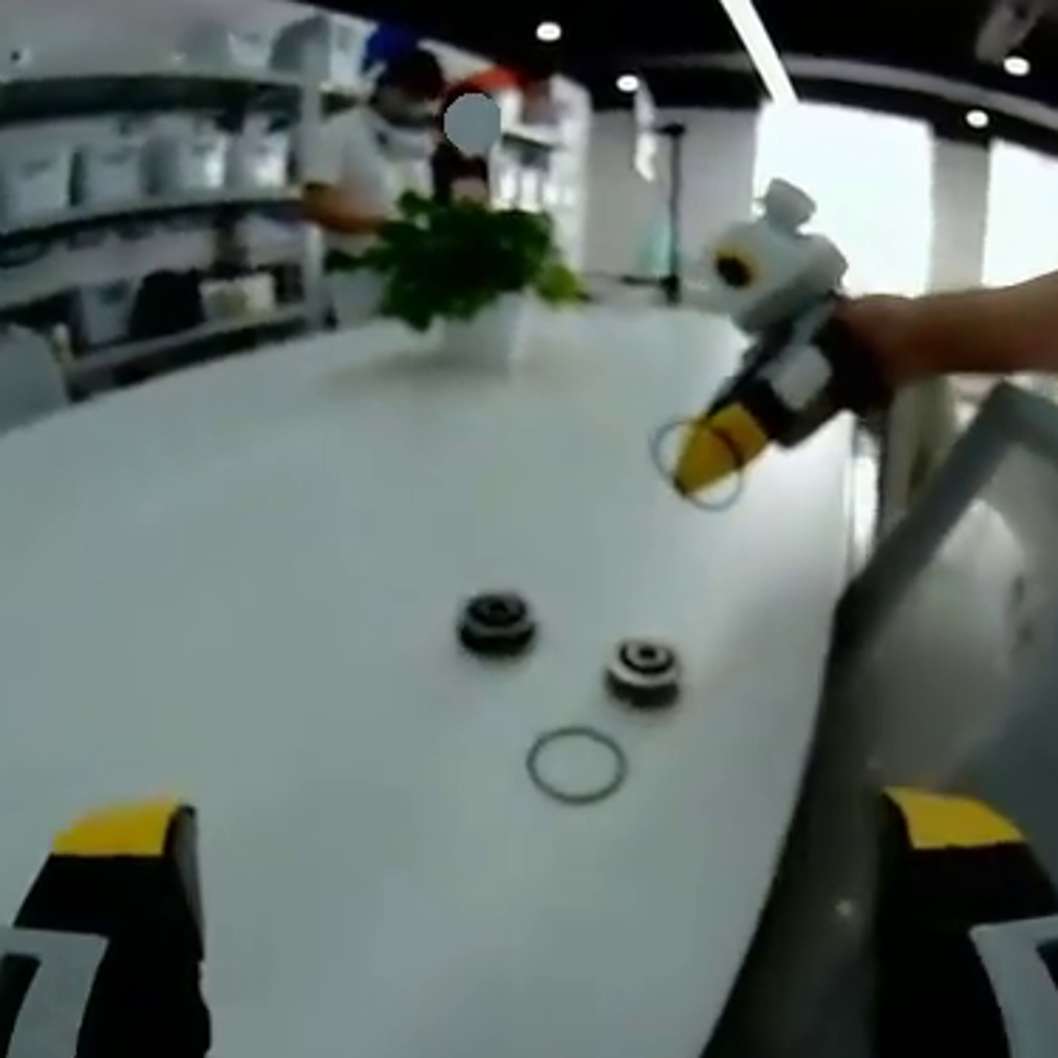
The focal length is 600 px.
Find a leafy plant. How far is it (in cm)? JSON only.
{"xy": [445, 258], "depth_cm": 85.8}
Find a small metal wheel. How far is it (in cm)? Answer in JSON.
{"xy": [649, 669], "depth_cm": 29.4}
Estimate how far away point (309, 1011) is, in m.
0.145
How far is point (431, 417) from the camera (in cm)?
72.2
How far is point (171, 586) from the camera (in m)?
0.374
